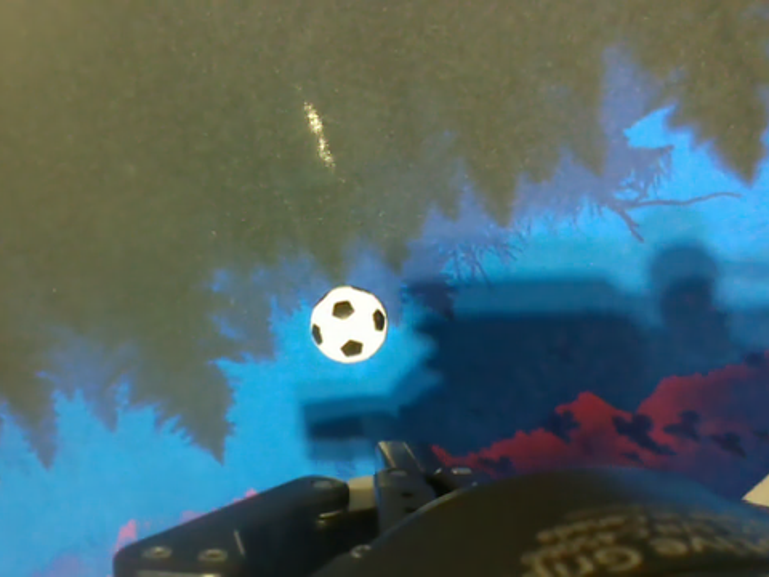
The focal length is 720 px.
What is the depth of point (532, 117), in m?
0.335
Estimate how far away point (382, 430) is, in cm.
35.9
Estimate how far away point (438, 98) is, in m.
0.338
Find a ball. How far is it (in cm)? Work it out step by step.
Pixel: (348, 313)
Edge pixels: (349, 287), (349, 363)
Apparent size = 363 - 287 = 76 px
True size ≈ 3.4 cm
Depth = focal length × true size / apparent size = 720 × 3.4 / 76 = 32.2 cm
